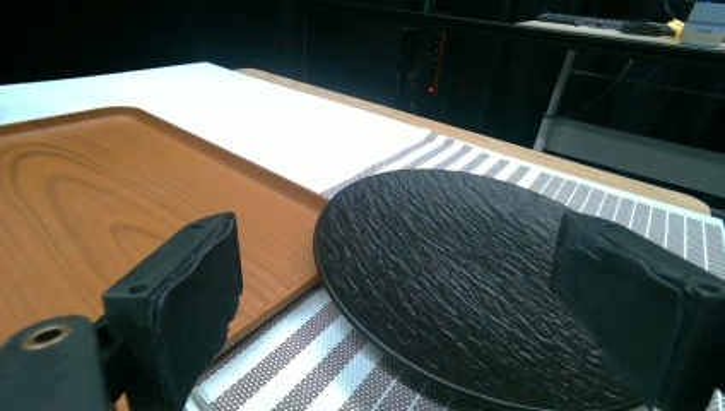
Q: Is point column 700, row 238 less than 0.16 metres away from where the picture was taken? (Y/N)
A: N
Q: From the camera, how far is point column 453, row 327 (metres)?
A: 0.191 metres
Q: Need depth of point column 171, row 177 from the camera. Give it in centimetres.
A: 32.5 centimetres
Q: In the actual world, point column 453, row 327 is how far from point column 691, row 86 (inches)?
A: 67.8 inches
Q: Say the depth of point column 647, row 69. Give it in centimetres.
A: 142.8 centimetres
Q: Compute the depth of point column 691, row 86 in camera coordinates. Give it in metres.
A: 1.357 metres
